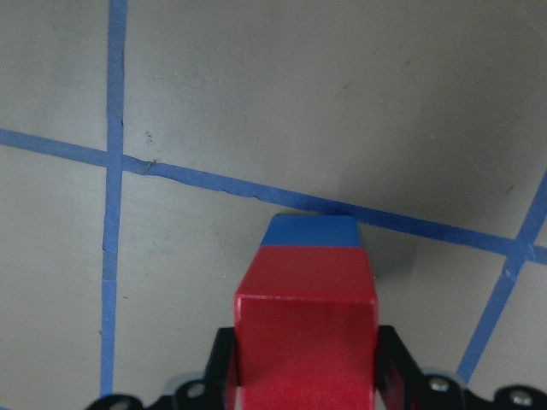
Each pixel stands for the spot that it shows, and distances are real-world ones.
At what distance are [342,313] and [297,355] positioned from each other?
0.075 feet

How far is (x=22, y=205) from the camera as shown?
0.842ft

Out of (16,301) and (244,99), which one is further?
(16,301)

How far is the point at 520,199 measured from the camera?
0.208 m

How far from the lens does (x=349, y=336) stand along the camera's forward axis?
0.452 ft

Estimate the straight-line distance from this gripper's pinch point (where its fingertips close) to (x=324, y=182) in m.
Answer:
0.094

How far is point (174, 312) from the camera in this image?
0.876ft

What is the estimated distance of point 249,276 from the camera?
15.5cm

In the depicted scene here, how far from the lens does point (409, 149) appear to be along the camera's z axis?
0.683ft

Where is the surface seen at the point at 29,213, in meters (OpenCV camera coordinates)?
(-0.160, 0.006, 0.258)

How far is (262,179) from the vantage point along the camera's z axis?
0.226m

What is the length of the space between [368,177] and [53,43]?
0.617 ft

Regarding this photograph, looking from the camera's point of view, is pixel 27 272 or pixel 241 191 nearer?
pixel 241 191

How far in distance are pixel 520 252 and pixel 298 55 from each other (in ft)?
0.527

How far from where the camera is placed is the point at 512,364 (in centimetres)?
24.2

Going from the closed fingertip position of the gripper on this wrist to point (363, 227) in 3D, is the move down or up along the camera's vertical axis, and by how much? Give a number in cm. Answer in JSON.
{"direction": "up", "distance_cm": 4.5}

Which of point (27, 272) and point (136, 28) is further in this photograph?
point (27, 272)

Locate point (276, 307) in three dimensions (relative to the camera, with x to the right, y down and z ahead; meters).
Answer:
(0.000, 0.036, 0.139)

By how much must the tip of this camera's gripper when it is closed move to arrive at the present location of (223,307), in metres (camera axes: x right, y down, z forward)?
(-0.046, 0.009, 0.100)

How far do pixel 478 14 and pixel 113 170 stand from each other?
21.0 cm

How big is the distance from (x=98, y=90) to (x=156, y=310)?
14.5 centimetres

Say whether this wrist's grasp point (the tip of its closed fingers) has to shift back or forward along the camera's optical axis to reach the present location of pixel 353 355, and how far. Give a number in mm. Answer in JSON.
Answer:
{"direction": "back", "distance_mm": 21}

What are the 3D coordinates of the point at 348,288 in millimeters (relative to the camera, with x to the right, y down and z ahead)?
(26, 30, 143)

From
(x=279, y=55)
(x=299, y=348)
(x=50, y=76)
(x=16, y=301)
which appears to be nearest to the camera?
(x=299, y=348)

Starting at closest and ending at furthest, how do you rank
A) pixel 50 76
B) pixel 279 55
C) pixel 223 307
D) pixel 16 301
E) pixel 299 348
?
1. pixel 299 348
2. pixel 279 55
3. pixel 50 76
4. pixel 223 307
5. pixel 16 301

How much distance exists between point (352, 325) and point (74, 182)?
193mm

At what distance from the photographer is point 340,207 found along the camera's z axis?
0.736ft
